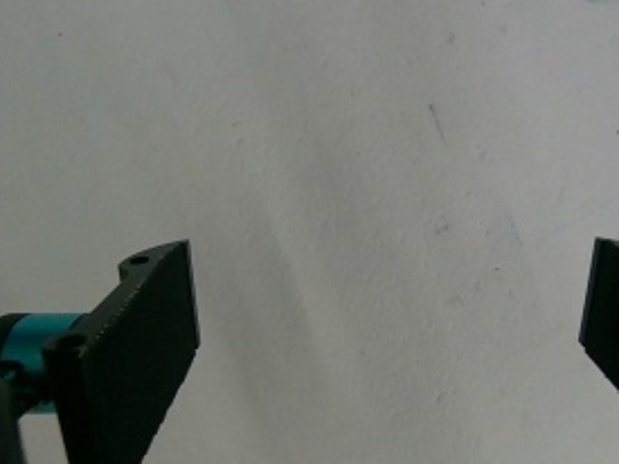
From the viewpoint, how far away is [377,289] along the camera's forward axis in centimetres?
17.9

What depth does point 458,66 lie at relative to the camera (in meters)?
0.181

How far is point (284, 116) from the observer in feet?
0.562

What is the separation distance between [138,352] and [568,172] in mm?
177

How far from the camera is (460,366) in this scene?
0.186 metres

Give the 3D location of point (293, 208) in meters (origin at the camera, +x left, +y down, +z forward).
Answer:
(0.005, -0.008, 0.173)

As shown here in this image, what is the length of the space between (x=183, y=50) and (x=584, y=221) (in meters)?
0.166

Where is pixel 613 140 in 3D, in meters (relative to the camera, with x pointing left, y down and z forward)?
(-0.124, -0.037, 0.193)

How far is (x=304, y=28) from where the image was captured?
6.73 inches

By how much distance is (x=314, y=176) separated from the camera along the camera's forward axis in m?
0.174

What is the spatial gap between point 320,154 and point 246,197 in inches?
1.19

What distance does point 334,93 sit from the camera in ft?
0.570

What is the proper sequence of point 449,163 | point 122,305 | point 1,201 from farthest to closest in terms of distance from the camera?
point 449,163 → point 1,201 → point 122,305

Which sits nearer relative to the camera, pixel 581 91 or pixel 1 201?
pixel 1 201

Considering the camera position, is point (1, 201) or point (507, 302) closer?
point (1, 201)

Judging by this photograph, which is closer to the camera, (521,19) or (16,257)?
(16,257)

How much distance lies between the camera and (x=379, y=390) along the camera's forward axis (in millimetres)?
181

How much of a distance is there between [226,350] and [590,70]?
0.178m

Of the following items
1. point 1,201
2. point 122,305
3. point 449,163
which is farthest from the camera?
point 449,163

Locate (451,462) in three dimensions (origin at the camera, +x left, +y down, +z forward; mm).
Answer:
(-56, 91, 187)

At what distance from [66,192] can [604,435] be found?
0.753ft

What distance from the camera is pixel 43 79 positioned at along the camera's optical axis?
0.158 metres

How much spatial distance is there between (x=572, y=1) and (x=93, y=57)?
0.179 m
